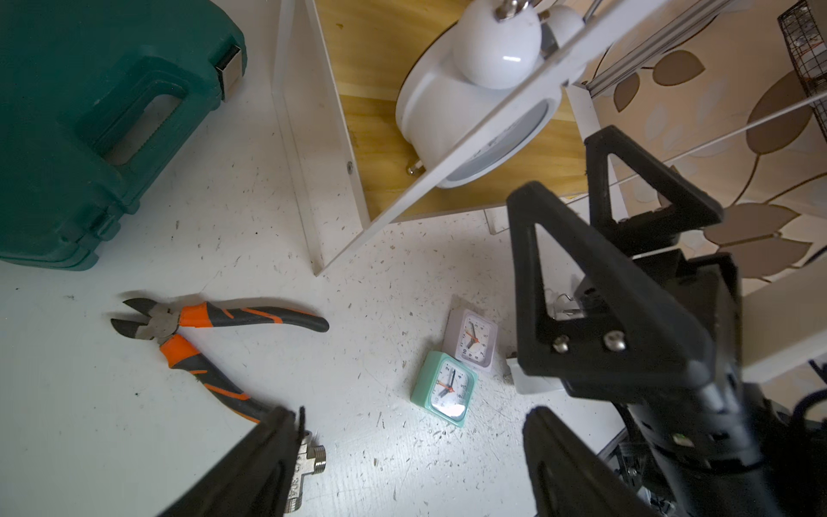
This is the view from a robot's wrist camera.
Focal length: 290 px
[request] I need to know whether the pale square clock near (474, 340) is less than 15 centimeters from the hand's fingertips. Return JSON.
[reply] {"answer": false}
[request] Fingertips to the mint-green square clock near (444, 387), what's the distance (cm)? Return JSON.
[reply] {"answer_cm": 23.9}
